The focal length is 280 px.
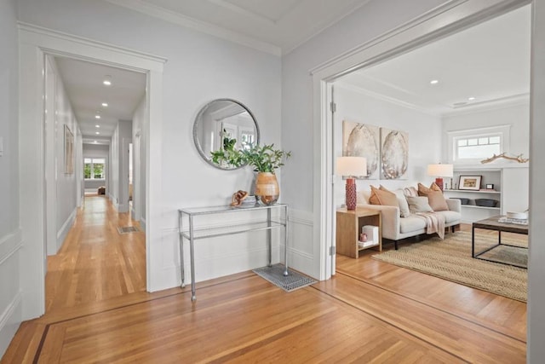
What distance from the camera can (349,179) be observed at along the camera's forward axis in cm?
409

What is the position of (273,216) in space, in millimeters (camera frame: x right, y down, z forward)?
(15, 423, 3336)

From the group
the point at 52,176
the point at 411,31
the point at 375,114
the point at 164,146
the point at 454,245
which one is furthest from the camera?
the point at 375,114

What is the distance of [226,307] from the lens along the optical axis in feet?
7.38

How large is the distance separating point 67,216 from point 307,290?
15.7 ft

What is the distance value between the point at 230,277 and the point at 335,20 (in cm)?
275

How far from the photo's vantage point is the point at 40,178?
6.76 feet

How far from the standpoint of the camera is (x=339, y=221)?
3.80 m

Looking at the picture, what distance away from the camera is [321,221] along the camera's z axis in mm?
2826

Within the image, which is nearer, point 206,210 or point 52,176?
point 206,210

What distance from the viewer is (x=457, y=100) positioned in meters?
5.44

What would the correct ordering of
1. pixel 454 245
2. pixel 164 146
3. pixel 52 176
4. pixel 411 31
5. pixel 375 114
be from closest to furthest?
pixel 411 31
pixel 164 146
pixel 52 176
pixel 454 245
pixel 375 114

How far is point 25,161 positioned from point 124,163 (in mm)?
5879

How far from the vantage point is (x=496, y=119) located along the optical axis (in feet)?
18.9

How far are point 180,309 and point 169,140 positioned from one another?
4.87 feet

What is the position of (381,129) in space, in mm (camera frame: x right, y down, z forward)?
(2032, -988, 5148)

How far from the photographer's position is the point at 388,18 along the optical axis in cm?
216

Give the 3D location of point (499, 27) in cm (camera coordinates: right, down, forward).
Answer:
(235, -160, 285)

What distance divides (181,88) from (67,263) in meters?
2.54

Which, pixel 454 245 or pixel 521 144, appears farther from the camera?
pixel 521 144

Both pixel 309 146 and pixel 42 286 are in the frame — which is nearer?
pixel 42 286

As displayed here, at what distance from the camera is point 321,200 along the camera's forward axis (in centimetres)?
281

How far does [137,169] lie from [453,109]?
718 centimetres
